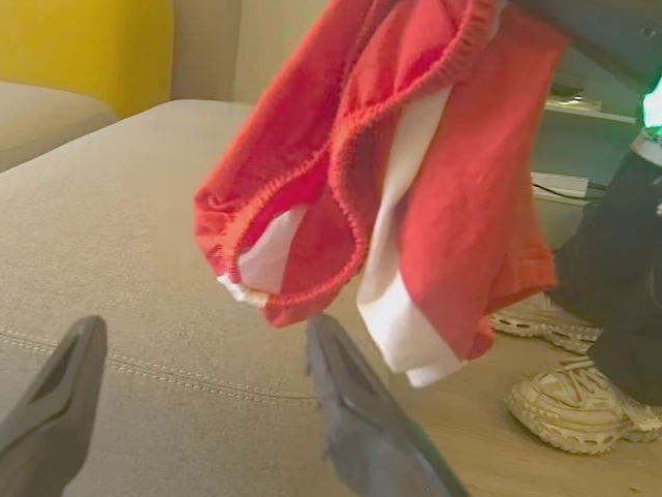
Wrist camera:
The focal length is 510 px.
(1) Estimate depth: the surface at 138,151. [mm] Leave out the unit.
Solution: 755
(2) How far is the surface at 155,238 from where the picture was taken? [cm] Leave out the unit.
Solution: 49.4
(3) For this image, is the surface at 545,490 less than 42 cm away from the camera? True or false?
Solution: False.
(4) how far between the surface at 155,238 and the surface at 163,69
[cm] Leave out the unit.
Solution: 95.5
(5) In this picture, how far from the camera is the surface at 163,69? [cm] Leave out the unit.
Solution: 128.9
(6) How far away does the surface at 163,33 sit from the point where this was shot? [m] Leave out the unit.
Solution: 1.256
